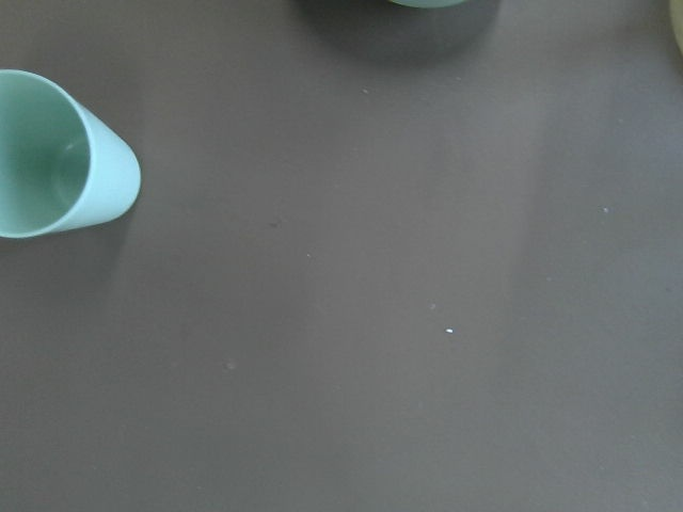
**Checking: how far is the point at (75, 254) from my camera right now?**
30.0 centimetres.

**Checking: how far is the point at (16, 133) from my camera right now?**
25.9 centimetres.

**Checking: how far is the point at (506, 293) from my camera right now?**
30.7 centimetres.

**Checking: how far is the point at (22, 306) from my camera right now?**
30.0 centimetres.

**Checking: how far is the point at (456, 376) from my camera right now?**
30.7 centimetres.

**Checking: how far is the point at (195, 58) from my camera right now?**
30.0 centimetres.

